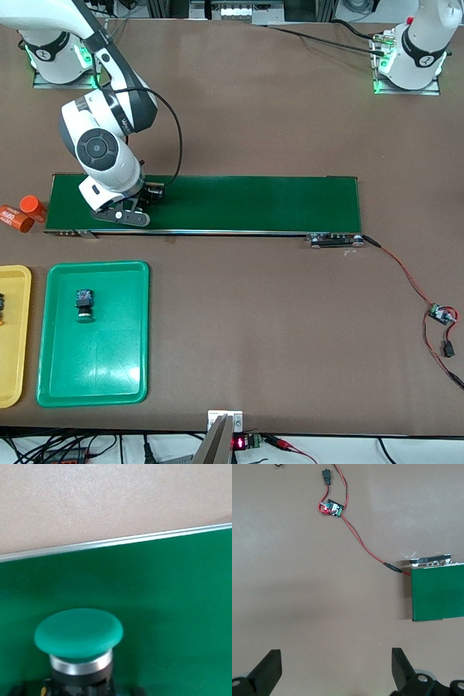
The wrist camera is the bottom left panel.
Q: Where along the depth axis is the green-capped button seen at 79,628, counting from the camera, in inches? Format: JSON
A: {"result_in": 4.8}
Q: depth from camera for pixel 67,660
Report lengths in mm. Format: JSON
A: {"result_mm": 114}
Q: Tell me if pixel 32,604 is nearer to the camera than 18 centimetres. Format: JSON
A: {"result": true}
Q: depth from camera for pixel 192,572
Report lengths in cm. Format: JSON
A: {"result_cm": 13.9}
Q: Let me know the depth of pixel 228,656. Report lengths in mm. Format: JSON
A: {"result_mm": 151}
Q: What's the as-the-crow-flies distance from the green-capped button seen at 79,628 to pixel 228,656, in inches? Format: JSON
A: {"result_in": 3.3}
